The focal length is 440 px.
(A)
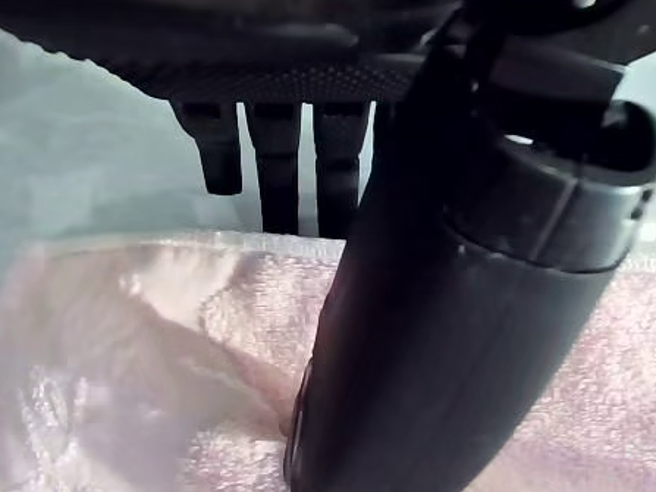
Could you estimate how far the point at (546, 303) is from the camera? 1.9 inches
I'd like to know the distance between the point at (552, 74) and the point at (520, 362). 1.3 inches
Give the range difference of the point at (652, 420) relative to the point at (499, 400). 2.1 inches
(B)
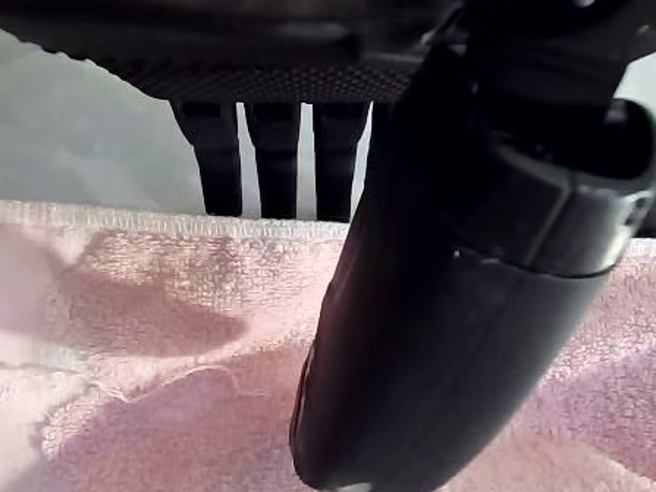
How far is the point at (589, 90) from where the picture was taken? 1.8 inches
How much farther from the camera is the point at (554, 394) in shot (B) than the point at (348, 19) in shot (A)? 3.3 inches
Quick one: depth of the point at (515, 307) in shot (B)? 1.9 inches
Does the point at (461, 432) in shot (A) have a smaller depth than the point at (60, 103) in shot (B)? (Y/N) Y
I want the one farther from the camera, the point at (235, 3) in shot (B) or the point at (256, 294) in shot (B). The point at (256, 294) in shot (B)
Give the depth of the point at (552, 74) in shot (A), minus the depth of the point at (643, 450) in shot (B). -3.1 inches
